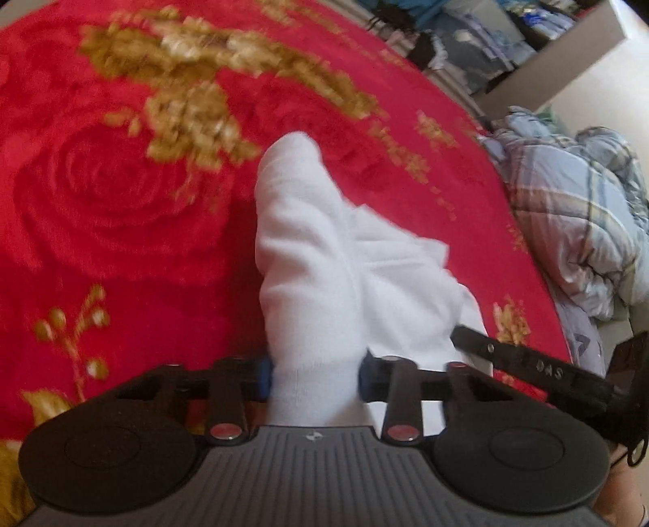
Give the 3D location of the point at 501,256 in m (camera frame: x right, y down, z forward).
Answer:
(0.408, -0.033, 0.574)

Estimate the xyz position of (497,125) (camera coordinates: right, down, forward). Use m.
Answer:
(1.067, -0.852, 1.391)

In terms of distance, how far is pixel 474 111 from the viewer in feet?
6.025

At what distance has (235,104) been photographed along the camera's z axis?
280 mm

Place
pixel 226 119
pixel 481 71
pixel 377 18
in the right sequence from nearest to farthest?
pixel 226 119, pixel 377 18, pixel 481 71

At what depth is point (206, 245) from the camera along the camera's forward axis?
0.191 meters

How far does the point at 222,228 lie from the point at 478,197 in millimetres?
686

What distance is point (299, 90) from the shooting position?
1.223 feet

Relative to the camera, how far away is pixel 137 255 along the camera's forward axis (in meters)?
0.160

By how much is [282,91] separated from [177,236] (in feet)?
0.898

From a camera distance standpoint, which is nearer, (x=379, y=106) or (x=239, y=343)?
(x=239, y=343)

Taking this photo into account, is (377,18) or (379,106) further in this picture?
(377,18)

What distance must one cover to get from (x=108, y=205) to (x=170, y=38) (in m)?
0.299

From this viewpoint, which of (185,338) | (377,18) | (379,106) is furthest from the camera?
(377,18)

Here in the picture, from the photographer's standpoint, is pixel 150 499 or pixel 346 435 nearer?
pixel 150 499

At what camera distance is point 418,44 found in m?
1.510

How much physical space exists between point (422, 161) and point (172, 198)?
1.525ft

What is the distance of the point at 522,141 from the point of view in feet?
3.233

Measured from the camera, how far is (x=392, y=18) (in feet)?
4.558

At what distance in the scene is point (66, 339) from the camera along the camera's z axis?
0.115 m

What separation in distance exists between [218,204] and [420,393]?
188mm

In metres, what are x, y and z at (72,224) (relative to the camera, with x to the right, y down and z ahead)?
(-0.148, -0.028, 0.138)

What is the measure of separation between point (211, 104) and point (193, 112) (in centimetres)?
2.7
